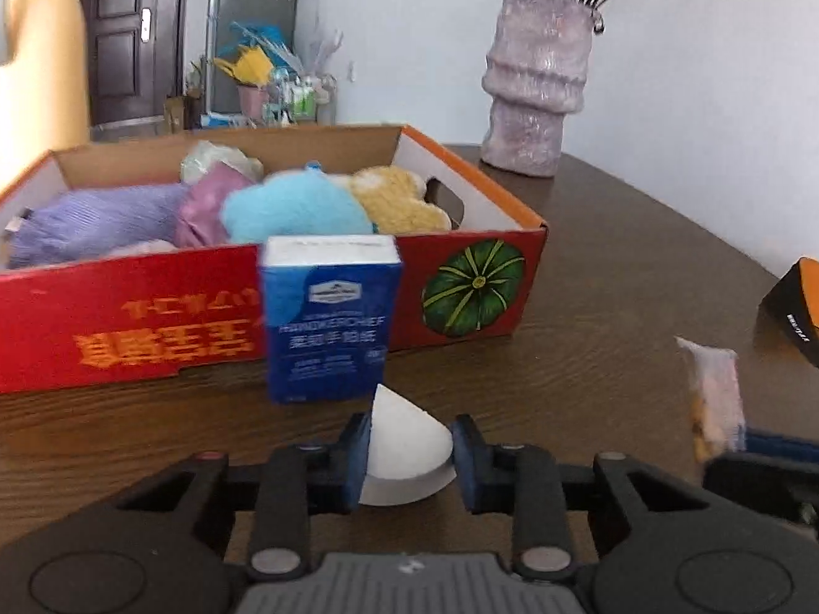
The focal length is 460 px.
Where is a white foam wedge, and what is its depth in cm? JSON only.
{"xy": [407, 443], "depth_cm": 15.3}
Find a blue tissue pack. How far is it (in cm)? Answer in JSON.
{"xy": [330, 319], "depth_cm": 18.1}
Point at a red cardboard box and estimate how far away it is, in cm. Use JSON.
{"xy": [107, 325], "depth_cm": 17.3}
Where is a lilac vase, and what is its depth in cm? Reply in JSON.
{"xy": [534, 84], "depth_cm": 49.8}
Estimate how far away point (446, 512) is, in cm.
16.9
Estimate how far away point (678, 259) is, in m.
0.420
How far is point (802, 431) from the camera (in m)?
0.223
